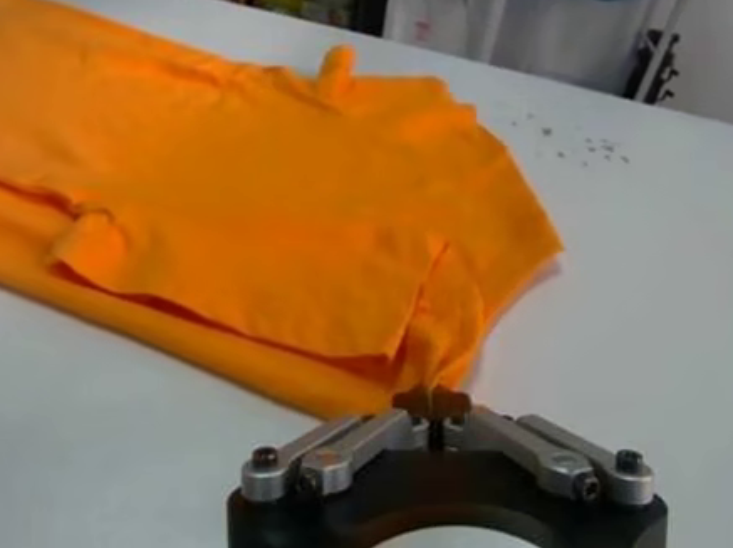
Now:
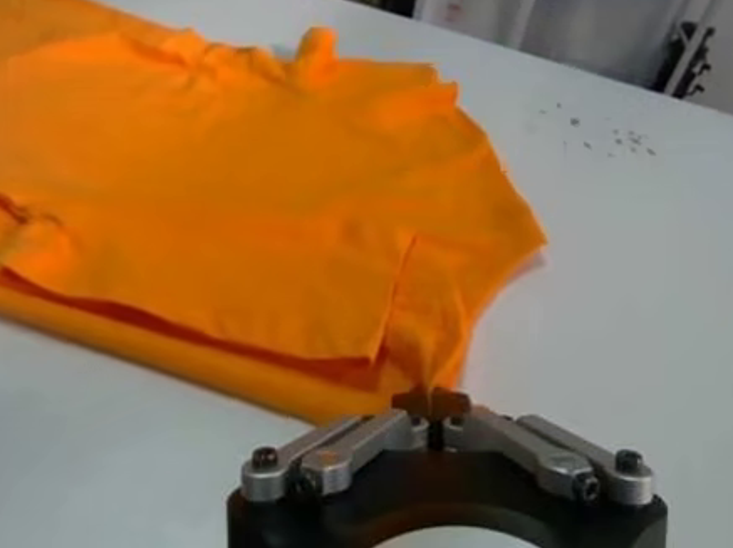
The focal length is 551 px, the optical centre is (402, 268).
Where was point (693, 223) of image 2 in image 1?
[678, 230]
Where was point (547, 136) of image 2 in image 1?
[523, 148]
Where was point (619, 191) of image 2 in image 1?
[601, 201]
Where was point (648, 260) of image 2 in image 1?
[636, 271]
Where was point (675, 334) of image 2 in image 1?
[670, 348]
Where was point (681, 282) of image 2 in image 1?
[672, 292]
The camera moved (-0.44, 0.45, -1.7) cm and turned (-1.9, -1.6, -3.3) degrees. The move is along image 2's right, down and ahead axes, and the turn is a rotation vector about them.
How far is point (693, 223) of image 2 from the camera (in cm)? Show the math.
Same point in image 1: (678, 230)
Lens distortion: small
With the camera's turn undone = (678, 230) rotated by (1.9, 1.6, 3.3) degrees = (701, 228)
Disparity in x = 701 − 693 = 8 px, too small to triangulate
Depth ≈ 39.6 cm
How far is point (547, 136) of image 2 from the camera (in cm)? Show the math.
Same point in image 1: (523, 148)
Lens distortion: small
With the camera's turn undone = (523, 148) rotated by (1.9, 1.6, 3.3) degrees = (548, 136)
Disparity in x = 548 − 547 = 1 px, too small to triangulate
Depth ≈ 45.3 cm
